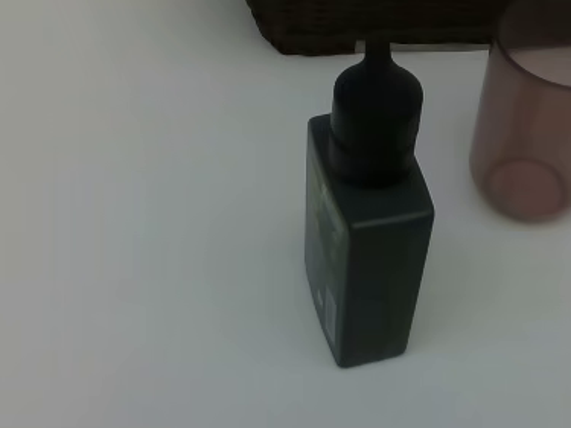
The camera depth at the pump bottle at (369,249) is 13 inches.
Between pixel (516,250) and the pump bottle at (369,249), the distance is 5 inches.
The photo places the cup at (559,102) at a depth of 15 inches.
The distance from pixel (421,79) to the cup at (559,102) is 6 inches.
